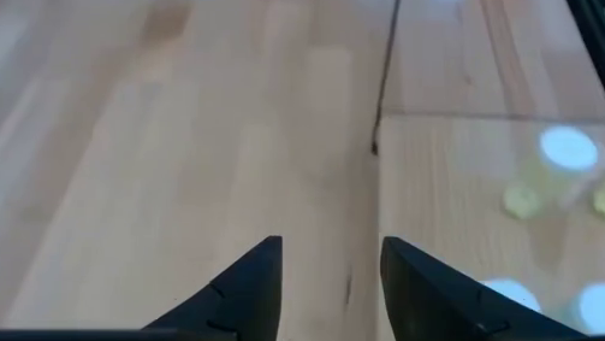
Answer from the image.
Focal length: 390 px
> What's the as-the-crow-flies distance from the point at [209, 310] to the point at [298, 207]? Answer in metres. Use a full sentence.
The actual distance between the point at [209, 310] and the point at [298, 207] is close to 0.245 metres.
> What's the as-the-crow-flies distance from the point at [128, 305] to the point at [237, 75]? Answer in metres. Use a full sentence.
The actual distance between the point at [128, 305] and the point at [237, 75] is close to 0.237 metres.
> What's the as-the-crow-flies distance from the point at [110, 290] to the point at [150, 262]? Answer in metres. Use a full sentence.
The actual distance between the point at [110, 290] and the point at [150, 262] is close to 0.034 metres.
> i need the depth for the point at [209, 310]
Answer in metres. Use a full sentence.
The range from the camera to the point at [209, 310] is 0.064 metres.
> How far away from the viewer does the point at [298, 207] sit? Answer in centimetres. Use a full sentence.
The camera is separated from the point at [298, 207] by 30.9 centimetres.
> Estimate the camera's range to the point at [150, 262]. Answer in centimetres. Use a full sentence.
The distance from the camera to the point at [150, 262] is 28.6 centimetres.
